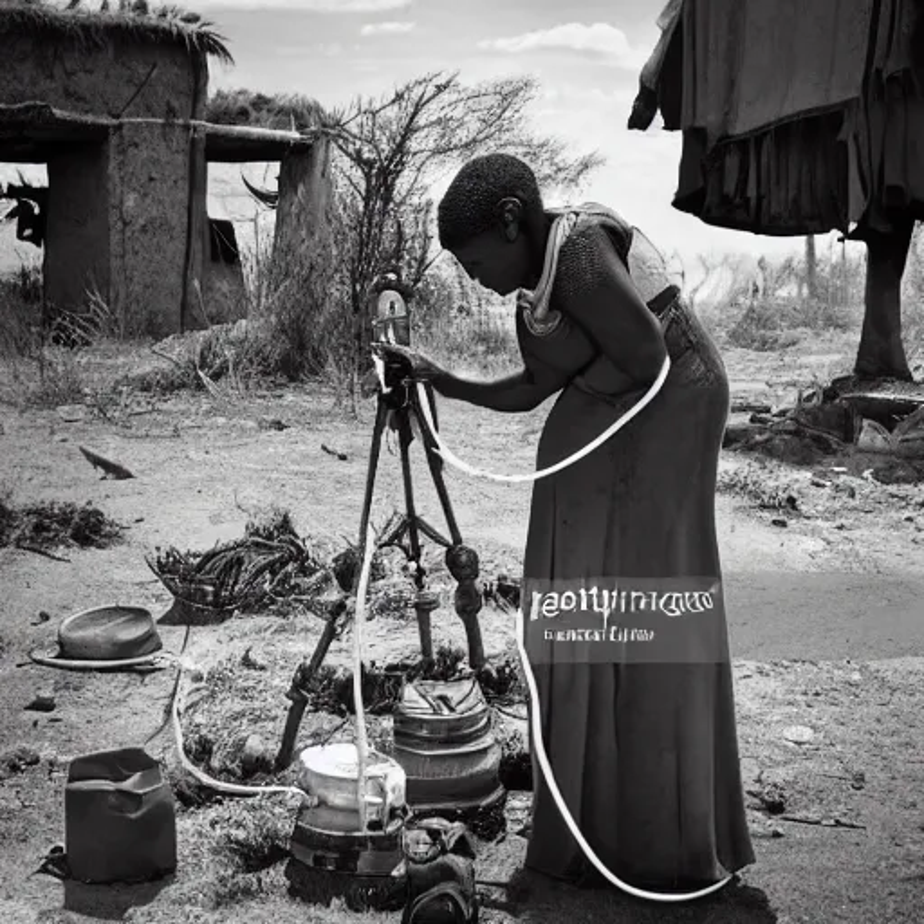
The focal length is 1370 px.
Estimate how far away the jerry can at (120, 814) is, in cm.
324.4
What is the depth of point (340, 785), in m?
3.230
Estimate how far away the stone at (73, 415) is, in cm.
899.2
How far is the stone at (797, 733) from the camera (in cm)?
428.9
